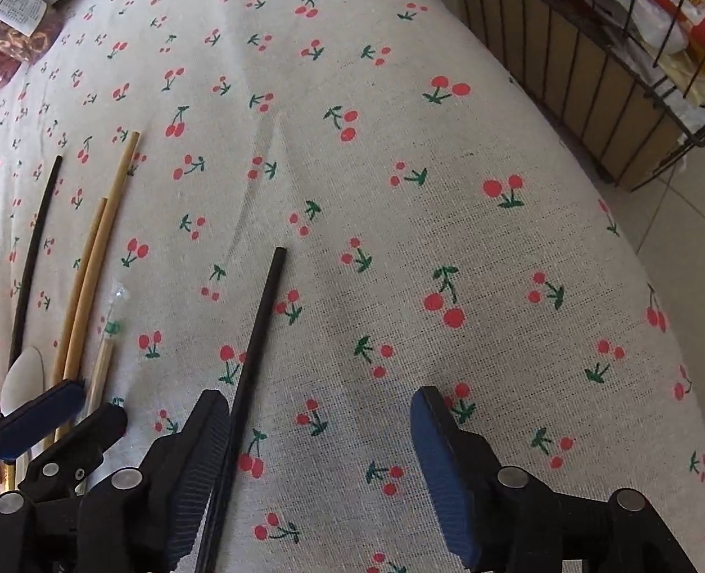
Checking: how far is the surface at (x=17, y=455) from my camera right now?
=> about 128 millimetres
Pick the farther one: the surface at (x=46, y=195) or the surface at (x=140, y=497).
=> the surface at (x=46, y=195)
The surface at (x=316, y=244) — depth?
=> about 147 millimetres
